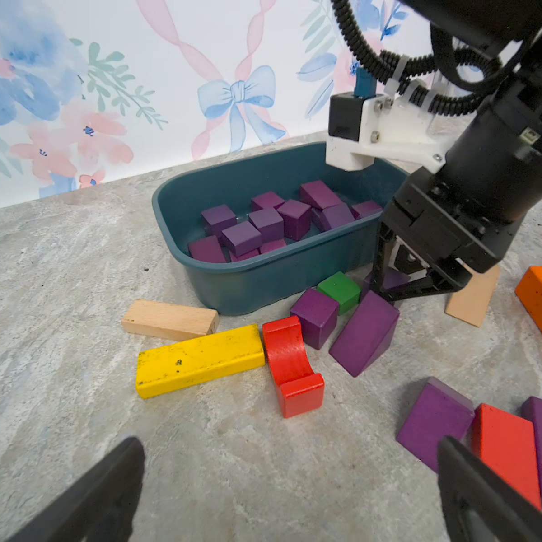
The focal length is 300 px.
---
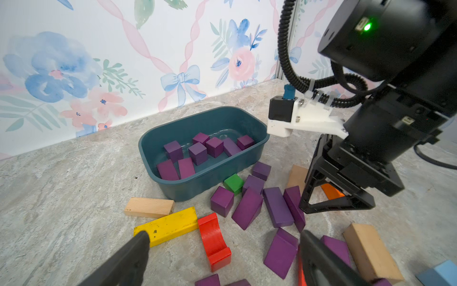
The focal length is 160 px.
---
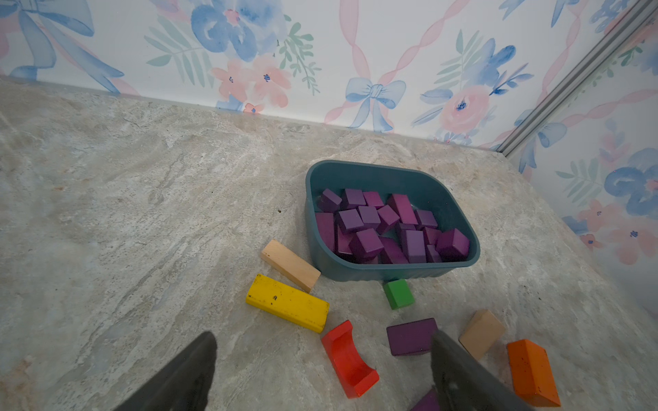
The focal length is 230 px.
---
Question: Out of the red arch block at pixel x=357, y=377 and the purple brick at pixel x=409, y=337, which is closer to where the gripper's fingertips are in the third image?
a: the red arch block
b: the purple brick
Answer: a

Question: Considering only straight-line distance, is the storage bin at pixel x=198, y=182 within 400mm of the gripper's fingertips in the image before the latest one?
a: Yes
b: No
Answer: a

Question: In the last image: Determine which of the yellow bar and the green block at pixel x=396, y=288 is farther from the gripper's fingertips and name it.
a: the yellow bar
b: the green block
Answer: b

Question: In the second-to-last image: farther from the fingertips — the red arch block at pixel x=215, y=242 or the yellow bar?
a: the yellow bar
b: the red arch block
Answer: a

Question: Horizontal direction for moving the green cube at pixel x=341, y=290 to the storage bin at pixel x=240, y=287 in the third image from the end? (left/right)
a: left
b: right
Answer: a

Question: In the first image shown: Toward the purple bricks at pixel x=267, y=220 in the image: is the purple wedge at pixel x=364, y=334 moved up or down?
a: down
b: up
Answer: b

